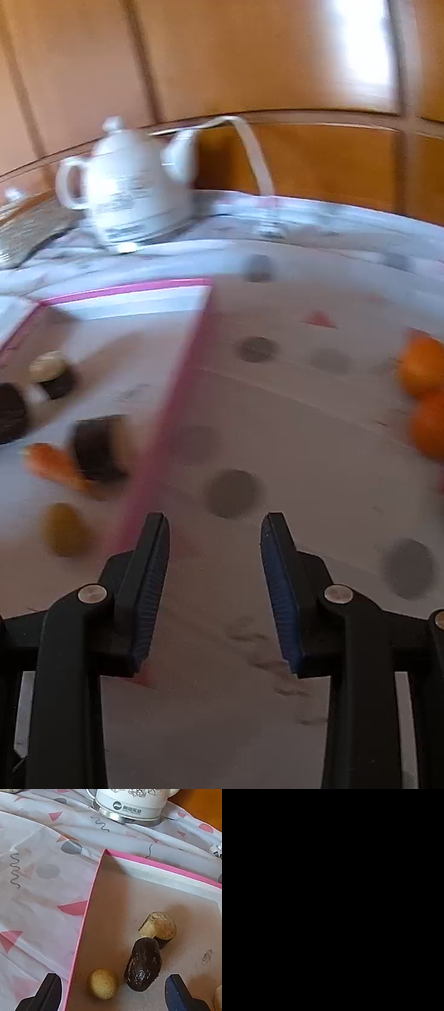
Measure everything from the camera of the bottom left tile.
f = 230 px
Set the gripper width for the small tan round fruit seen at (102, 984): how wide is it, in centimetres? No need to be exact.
around 2 cm
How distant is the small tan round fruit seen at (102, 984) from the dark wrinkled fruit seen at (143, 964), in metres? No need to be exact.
around 0.04 m
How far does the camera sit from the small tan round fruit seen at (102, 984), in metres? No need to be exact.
around 0.17 m
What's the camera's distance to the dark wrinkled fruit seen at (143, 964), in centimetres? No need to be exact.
around 17 cm
